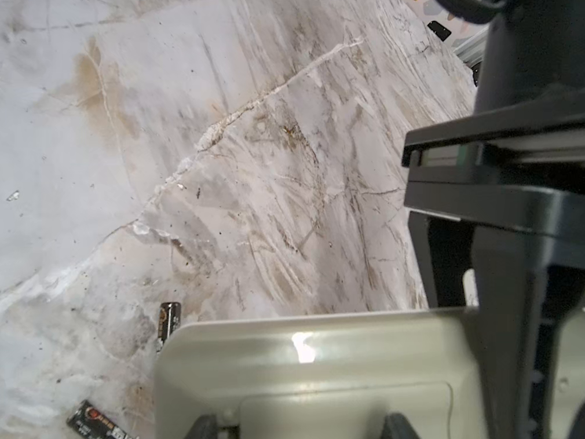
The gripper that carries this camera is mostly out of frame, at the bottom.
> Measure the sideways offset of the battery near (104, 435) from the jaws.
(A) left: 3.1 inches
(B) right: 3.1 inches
(A)
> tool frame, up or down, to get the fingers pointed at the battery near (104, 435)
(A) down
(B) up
(A)
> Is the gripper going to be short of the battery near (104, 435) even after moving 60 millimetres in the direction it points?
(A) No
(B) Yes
(A)
